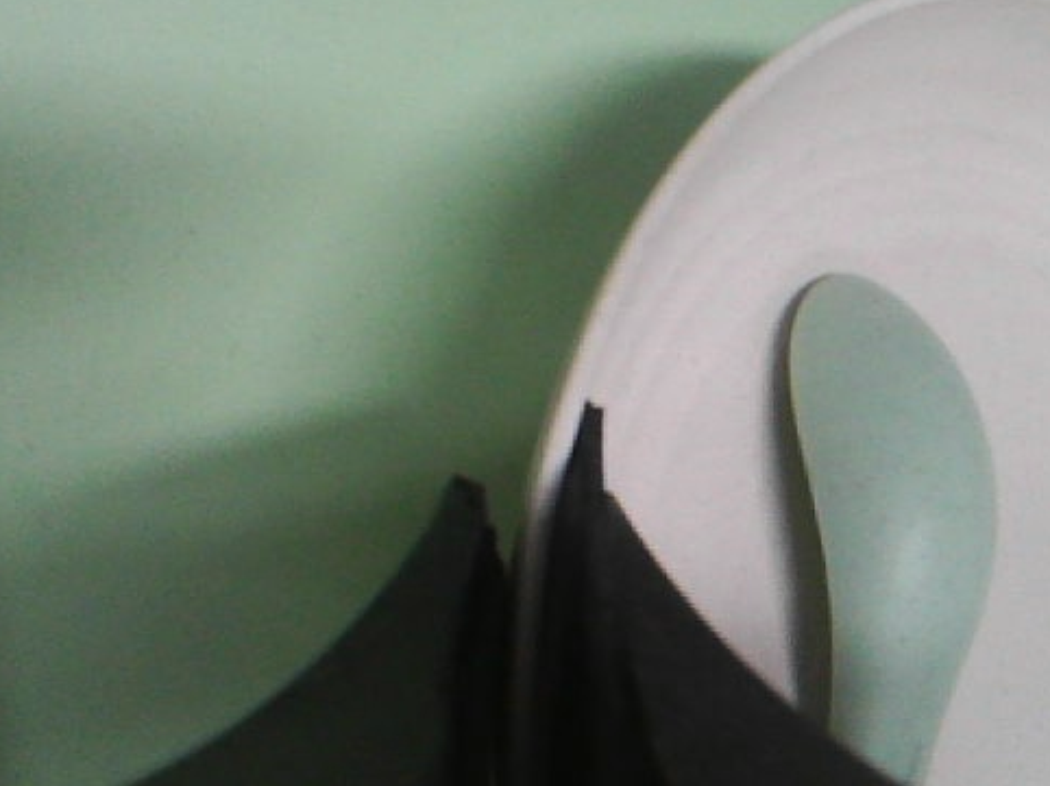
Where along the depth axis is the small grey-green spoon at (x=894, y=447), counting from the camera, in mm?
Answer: Roughly 194 mm
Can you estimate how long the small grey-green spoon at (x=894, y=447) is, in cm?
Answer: Roughly 8.6 cm
